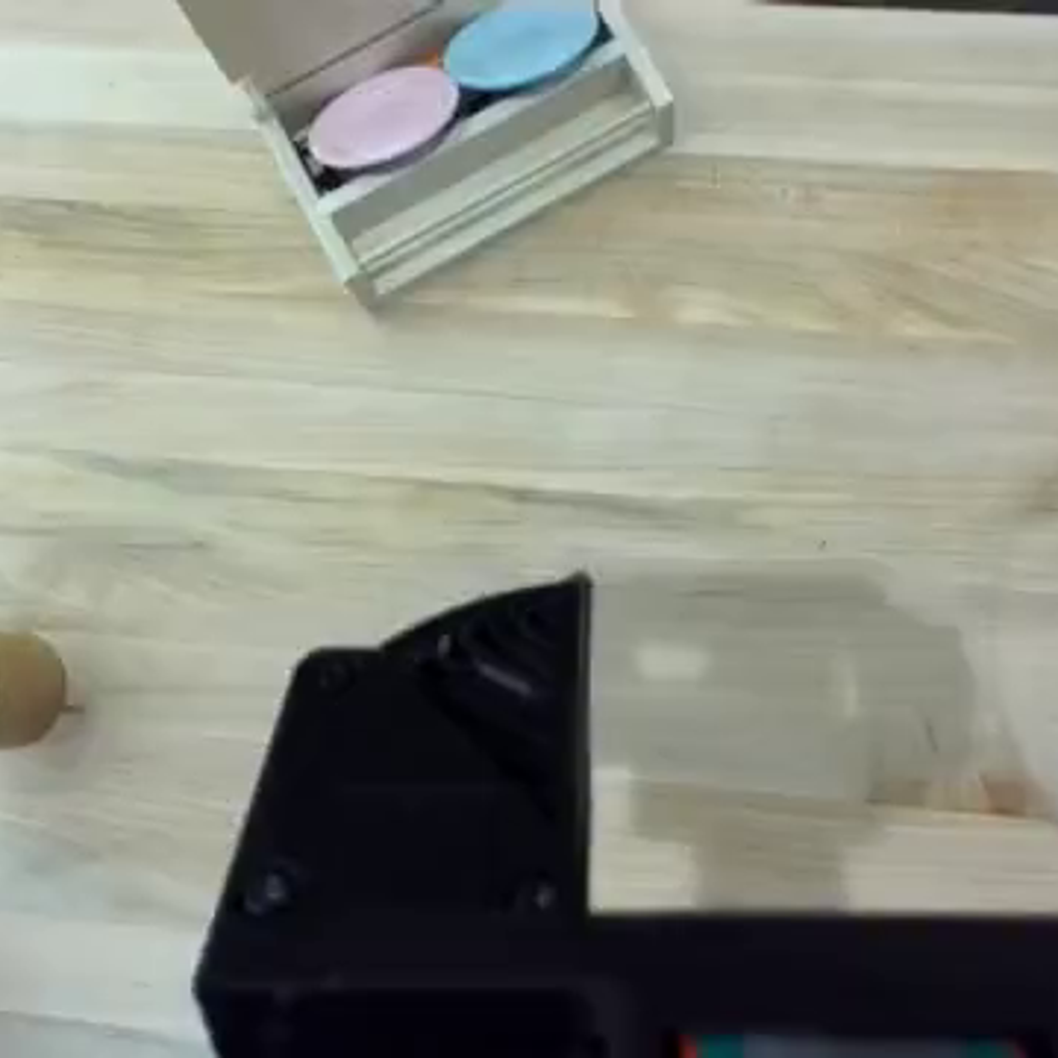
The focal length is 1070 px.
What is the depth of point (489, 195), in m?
0.550
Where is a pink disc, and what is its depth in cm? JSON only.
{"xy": [383, 119], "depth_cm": 53.1}
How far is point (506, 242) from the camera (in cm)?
56.1
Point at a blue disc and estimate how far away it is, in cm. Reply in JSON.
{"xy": [521, 45], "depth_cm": 54.4}
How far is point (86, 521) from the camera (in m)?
0.555
